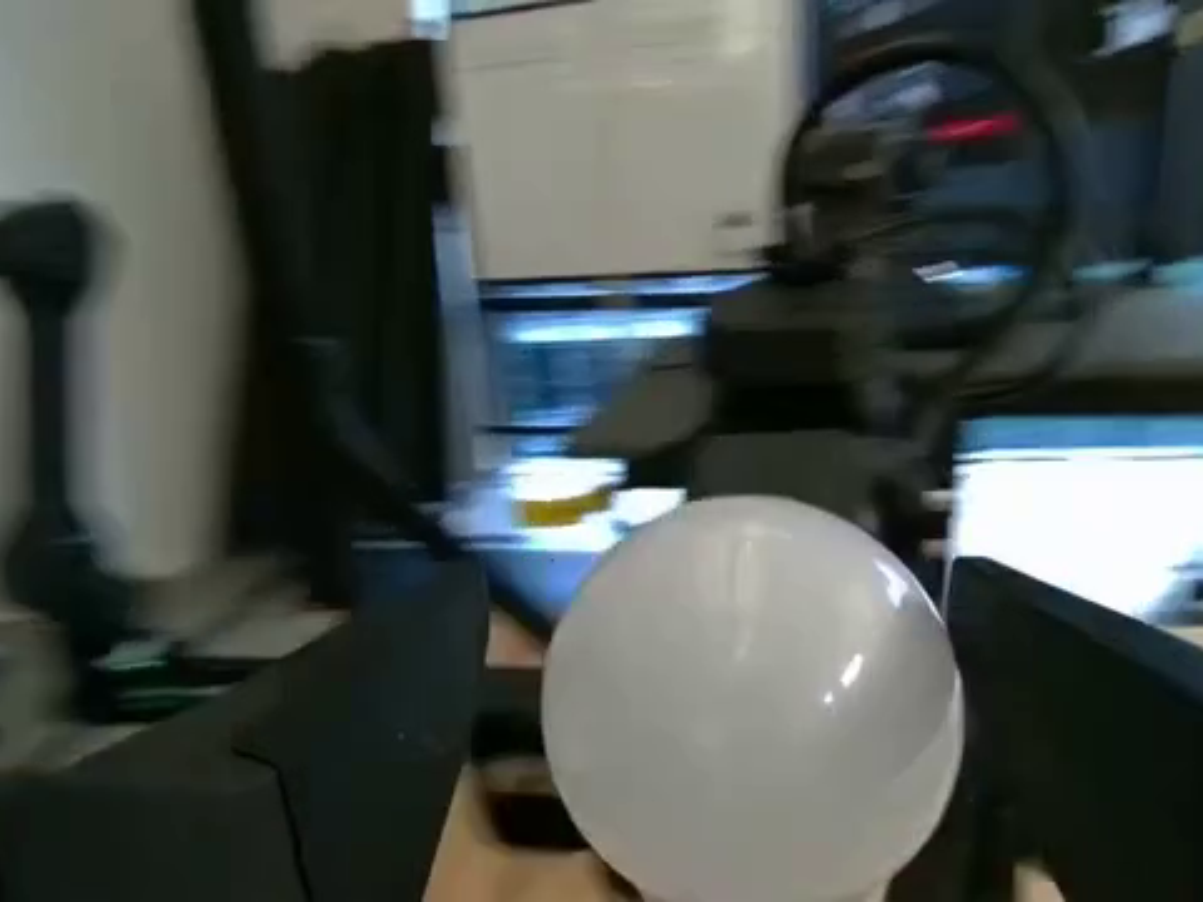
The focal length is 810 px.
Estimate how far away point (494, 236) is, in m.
2.88
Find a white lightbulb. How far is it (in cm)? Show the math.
Position in the image: (750, 680)
Edges: (545, 700), (961, 700)
Apparent size = 961 − 545 = 416 px
Actual size ≈ 5.5 cm
Depth = focal length × actual size ÷ apparent size = 810 × 5.5 ÷ 416 = 10.7 cm
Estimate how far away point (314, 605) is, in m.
0.57
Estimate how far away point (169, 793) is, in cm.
4.8
